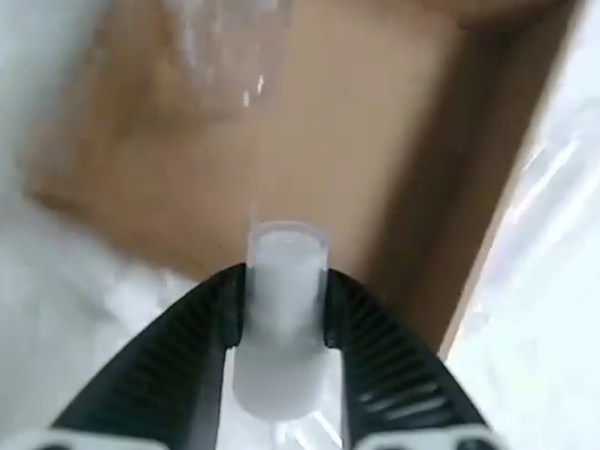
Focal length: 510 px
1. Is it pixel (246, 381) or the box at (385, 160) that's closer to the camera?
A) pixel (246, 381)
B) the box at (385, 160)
A) pixel (246, 381)
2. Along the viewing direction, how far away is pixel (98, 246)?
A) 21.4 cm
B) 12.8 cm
A) 21.4 cm
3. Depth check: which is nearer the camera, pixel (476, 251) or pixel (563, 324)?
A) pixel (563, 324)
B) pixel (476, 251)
B) pixel (476, 251)
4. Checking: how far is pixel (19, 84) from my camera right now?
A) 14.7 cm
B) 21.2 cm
B) 21.2 cm
